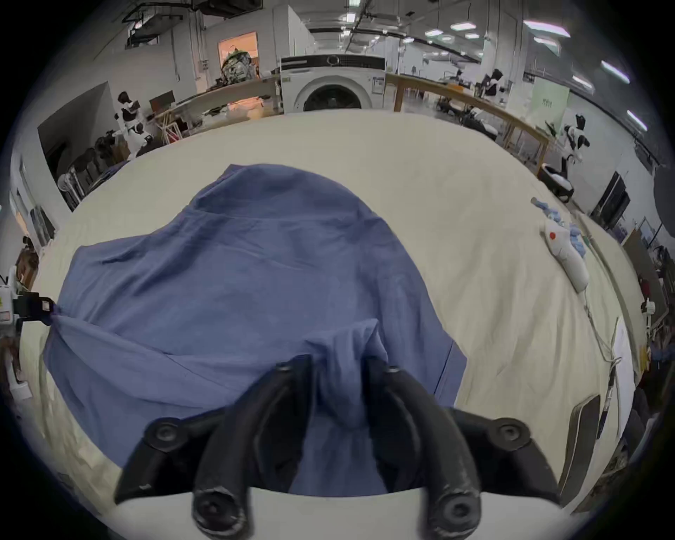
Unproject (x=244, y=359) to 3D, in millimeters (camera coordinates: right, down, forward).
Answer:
(-88, 84, 164)

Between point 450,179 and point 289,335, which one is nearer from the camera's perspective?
point 289,335

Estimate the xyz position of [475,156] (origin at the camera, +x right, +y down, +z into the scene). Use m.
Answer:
(0.345, -0.283, 0.370)

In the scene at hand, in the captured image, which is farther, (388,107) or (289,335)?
(388,107)

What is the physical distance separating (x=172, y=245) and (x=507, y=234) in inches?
18.22

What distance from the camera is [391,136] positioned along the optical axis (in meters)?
0.388

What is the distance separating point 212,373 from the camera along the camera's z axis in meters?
0.155

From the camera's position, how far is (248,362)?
16.3cm

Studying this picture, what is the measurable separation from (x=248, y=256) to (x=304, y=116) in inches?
22.33

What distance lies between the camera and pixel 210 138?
1.551ft

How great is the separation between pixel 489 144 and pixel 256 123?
32.42 inches

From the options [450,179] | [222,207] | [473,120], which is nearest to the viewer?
[222,207]

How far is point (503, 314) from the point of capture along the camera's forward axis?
5.78 inches

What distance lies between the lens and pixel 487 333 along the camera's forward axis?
5.44 inches

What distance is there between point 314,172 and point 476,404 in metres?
0.330

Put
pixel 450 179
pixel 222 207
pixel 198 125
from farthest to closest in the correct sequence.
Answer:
pixel 198 125 → pixel 450 179 → pixel 222 207

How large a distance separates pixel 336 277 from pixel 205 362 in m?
0.164

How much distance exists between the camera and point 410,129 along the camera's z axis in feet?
1.460

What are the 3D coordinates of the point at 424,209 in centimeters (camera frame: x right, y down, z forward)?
(10.8, -7.5, 22.6)

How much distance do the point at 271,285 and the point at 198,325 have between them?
0.313 feet

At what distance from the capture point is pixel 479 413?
10.1 cm

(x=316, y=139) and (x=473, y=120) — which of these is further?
(x=473, y=120)

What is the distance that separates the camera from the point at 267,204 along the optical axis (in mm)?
250
